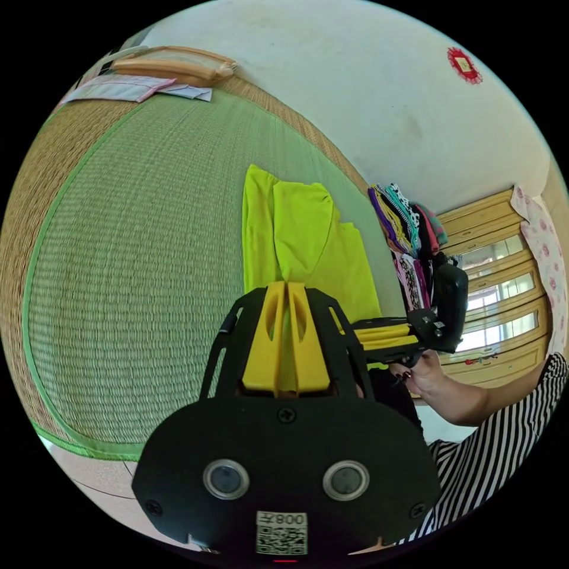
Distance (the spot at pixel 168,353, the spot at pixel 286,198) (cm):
27
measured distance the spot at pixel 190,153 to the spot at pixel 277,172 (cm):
19
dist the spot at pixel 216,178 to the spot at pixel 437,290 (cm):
155
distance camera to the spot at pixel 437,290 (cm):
101
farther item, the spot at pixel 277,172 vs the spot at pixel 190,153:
spot at pixel 277,172
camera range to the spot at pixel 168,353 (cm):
12
